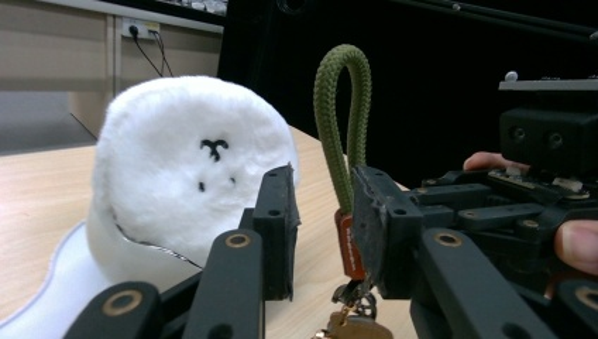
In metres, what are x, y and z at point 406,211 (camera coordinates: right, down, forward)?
(0.027, 0.011, 0.076)

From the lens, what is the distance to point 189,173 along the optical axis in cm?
19.8

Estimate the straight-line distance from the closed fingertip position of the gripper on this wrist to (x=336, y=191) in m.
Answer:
0.026

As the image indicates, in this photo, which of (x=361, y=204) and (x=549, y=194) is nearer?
(x=361, y=204)

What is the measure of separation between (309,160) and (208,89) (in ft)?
1.196

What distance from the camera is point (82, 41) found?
4.001 ft

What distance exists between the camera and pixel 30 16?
1081mm

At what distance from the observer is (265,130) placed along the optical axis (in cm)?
23.8

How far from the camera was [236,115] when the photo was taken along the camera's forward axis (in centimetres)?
21.8

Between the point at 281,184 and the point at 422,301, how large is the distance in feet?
0.160

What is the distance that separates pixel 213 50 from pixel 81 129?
828mm

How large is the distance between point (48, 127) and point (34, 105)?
0.305 meters

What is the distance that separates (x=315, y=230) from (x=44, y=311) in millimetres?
262

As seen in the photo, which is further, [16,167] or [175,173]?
[16,167]

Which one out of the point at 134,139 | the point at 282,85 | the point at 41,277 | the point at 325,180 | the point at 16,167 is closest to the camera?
the point at 134,139

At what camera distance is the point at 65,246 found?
253 mm

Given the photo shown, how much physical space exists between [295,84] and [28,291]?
1.191m

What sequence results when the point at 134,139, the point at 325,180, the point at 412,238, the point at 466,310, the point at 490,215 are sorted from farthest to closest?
the point at 325,180
the point at 134,139
the point at 490,215
the point at 412,238
the point at 466,310

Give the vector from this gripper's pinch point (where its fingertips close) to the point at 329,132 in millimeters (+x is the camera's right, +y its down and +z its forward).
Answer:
(3, -22, 14)

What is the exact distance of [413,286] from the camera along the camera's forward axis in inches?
2.97

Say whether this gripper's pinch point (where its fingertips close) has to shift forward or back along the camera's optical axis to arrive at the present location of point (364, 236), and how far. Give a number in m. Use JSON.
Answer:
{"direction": "back", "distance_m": 0.021}

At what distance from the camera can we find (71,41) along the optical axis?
47.08 inches

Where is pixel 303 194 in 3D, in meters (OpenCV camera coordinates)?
(0.010, 0.038, 0.451)

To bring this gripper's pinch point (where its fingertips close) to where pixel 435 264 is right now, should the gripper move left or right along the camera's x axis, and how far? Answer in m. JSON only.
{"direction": "right", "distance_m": 0.018}

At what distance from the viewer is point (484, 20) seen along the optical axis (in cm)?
85.1

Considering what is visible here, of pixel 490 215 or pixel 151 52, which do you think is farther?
pixel 151 52

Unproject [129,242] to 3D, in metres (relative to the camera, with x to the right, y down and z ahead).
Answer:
(-0.097, 0.043, 0.176)
